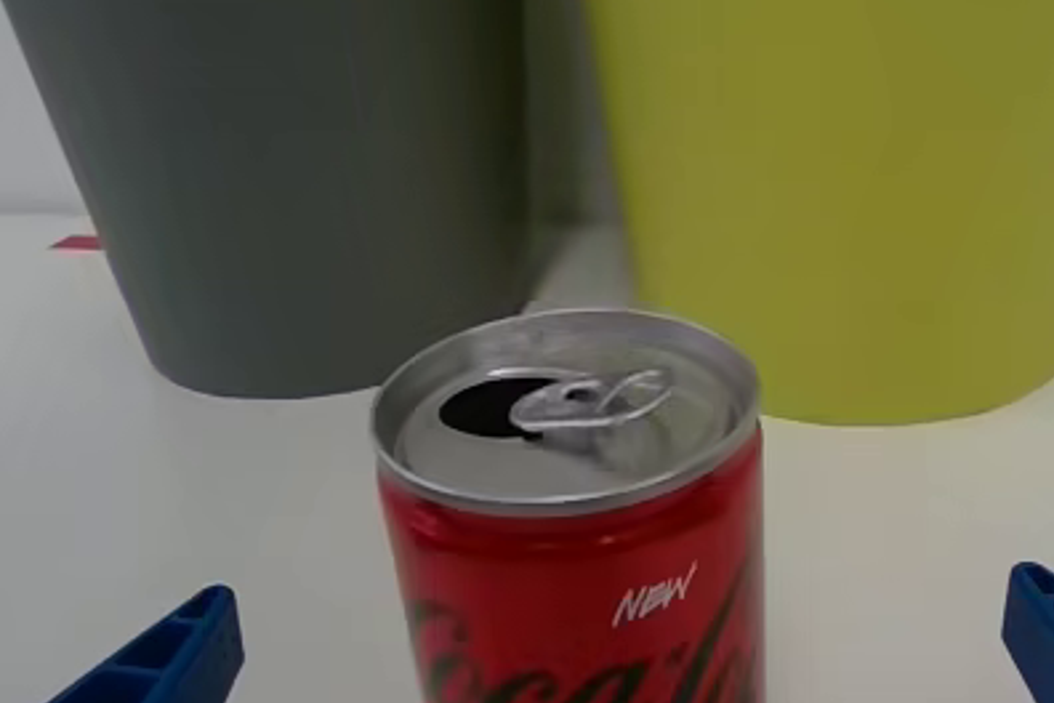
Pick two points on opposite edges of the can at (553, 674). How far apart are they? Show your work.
Physical size ≈ 4.7 cm
Endpoints: (422, 679), (762, 667)
Size in pixels = sqrt((762 - 422)^2 + (679 - 667)^2) = 340 px
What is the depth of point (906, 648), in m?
0.23
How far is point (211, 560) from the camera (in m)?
0.28
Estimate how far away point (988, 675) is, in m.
0.23
